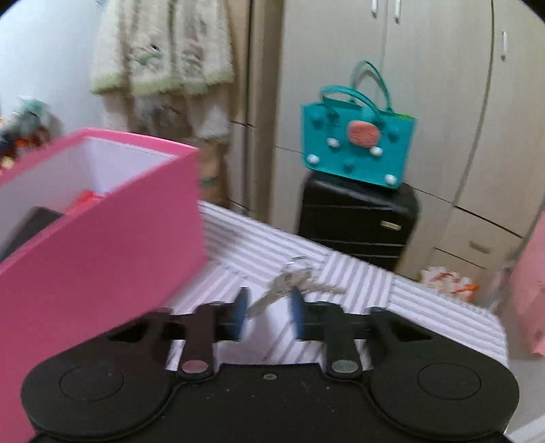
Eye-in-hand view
what depth is the pink box at (102, 259) at
Use millimetres.
Answer: In camera coordinates, the pink box at (102, 259) has a depth of 120 mm.
Distance of the black suitcase at (357, 222) from the lens? Use millimetres.
Answer: The range from the camera to the black suitcase at (357, 222) is 708 mm.
Please identify which of the spot at (218, 281) and the spot at (446, 226) is nearest the camera.
Answer: Comparing how far the spot at (218, 281) and the spot at (446, 226) are from the camera, the nearer is the spot at (218, 281).
